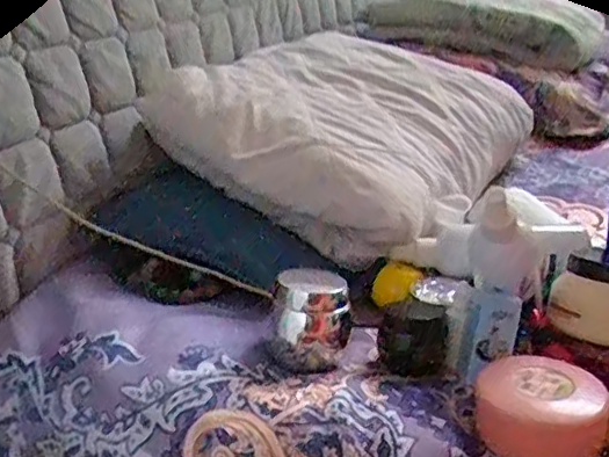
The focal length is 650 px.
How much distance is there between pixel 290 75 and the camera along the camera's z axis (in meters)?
0.798

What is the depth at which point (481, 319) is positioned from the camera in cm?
49.0

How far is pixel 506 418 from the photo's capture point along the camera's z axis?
1.467ft

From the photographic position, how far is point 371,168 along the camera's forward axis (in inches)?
24.90

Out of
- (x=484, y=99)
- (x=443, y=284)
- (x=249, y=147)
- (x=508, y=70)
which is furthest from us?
(x=508, y=70)

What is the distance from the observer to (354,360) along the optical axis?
1.802 ft

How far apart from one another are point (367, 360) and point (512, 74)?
816 mm

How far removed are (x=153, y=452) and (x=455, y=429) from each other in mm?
208

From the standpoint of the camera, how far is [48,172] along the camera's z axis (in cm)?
60.6

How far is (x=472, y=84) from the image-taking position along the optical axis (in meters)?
0.899

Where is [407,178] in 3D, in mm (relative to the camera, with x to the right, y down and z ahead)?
(103, -50, 650)

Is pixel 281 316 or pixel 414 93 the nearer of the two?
pixel 281 316

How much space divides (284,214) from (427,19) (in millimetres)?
956

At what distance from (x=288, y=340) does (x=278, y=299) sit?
0.107 feet

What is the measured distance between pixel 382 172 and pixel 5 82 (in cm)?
35.2

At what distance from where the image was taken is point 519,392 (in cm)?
44.3

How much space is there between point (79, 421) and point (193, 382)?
9.0 centimetres

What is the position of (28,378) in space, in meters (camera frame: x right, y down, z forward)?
(-0.220, 0.120, 0.520)

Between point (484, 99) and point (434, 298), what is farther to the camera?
point (484, 99)

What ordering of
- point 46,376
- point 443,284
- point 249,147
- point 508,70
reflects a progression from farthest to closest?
point 508,70, point 249,147, point 443,284, point 46,376

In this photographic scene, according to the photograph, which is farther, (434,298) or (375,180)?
(375,180)

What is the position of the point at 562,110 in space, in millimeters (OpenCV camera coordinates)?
(434, -198, 1099)

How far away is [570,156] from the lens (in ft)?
3.237
